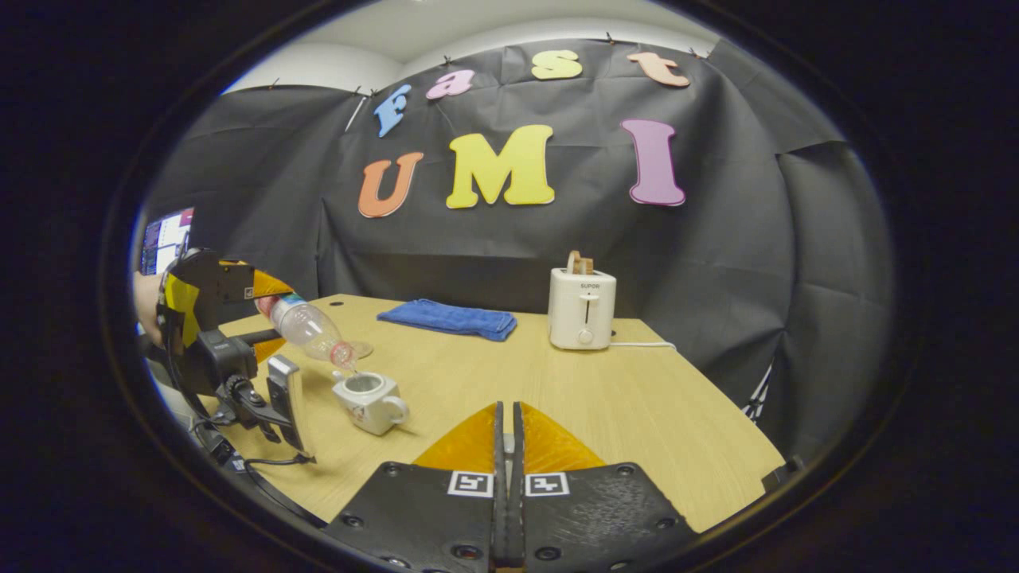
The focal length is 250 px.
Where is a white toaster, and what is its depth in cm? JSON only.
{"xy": [582, 293], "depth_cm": 45.0}
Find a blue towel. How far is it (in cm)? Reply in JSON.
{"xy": [430, 315], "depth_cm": 62.3}
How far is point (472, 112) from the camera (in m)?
0.677
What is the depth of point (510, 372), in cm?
39.3
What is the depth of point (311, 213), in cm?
86.0
